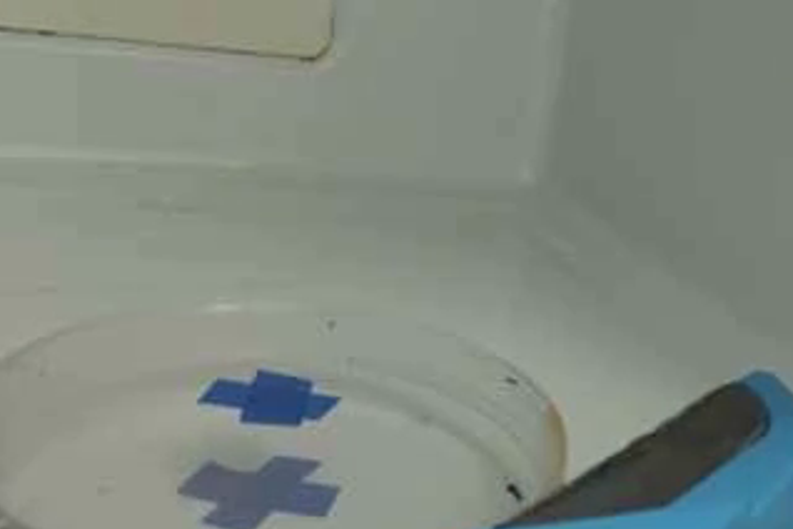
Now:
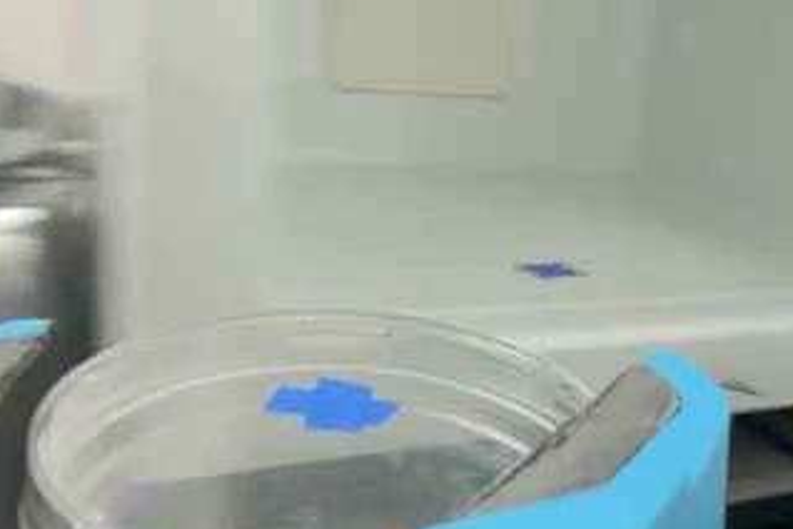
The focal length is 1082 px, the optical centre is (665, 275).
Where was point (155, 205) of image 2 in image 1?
out of view
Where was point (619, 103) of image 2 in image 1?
[509, 78]
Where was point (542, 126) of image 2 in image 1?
[379, 108]
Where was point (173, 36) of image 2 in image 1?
out of view
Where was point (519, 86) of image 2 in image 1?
[340, 42]
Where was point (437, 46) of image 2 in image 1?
out of view
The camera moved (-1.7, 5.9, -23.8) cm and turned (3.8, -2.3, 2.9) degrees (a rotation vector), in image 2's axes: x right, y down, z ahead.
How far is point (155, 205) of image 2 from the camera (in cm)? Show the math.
Same point in image 1: out of view, so can't triangulate
Estimated depth ≈ 26.6 cm
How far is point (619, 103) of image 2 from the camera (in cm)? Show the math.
Same point in image 1: (509, 78)
Lens distortion: small
Without the rotation = (509, 78) rotated by (-3.8, 2.3, -2.9) degrees = (547, 159)
Shift in x = 547 - 619 = -72 px
Pixels from centre = 547 - 665 = -118 px
Depth = (focal length × move right - pixels from centre × move ahead) / shift = (1082 × (-1.7) - (-118) × (-23.8)) / (-72) = (-1839.4 - 2808.4) / (-72) = -4647.8 / (-72) = 64.6 cm
